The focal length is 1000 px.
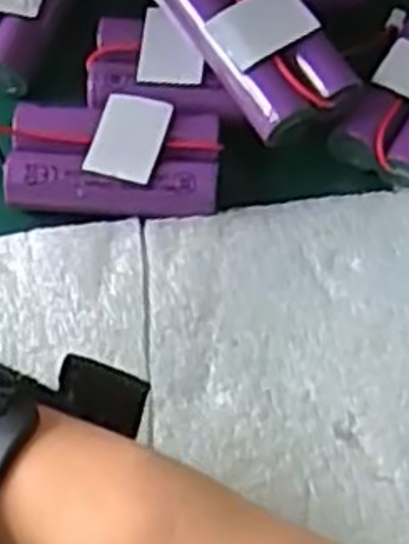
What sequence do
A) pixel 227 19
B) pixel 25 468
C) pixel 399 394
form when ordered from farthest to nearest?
1. pixel 227 19
2. pixel 399 394
3. pixel 25 468

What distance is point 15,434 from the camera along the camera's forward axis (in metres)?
0.203

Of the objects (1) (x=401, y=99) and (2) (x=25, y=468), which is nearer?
(2) (x=25, y=468)

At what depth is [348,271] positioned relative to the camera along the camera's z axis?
0.302 m

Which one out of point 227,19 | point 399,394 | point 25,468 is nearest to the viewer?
point 25,468

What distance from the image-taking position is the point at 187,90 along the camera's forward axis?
0.323 metres

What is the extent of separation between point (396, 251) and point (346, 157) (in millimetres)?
39

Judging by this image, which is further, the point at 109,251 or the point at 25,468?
the point at 109,251

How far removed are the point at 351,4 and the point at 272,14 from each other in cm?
5.2

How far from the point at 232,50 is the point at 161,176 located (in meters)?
0.044

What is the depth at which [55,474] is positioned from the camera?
198 mm

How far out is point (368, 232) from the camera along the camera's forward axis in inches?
12.16

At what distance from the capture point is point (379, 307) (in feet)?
0.967

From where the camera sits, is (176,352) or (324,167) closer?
(176,352)

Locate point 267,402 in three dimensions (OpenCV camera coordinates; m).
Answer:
(0.018, 0.037, 0.283)

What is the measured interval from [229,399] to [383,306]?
0.054 metres

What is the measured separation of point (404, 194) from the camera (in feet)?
1.036

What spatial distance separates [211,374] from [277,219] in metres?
0.056

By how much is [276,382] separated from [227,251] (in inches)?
1.77

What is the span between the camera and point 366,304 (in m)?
0.296

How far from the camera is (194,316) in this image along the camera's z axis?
0.295m

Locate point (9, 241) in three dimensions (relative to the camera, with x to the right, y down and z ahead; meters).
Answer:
(-0.060, -0.009, 0.310)

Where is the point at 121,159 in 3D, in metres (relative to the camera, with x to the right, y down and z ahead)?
(-0.025, -0.034, 0.308)
